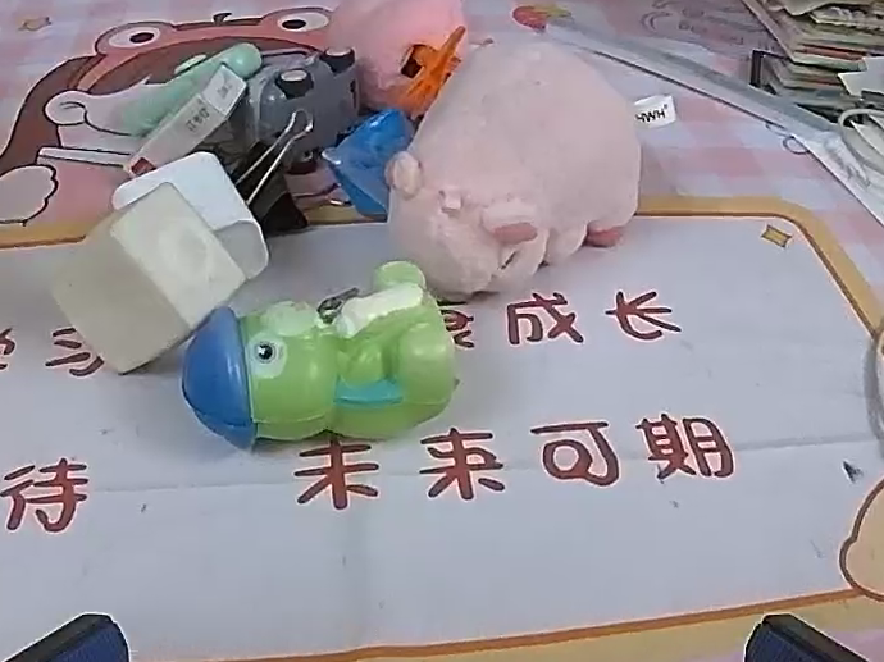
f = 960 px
How wide must the gripper open to fit around the green frog toy at x=363, y=363? Reply in plain English. -> Something like 3.8 cm.
Longest visible extent of the green frog toy at x=363, y=363? Reply in plain English. -> I make the green frog toy at x=363, y=363 about 7.6 cm.
Distance of the pink plush pig at x=519, y=172 relative to the soft pink plush toy at x=384, y=22? Reply in plain English. -> Around 14.4 cm.
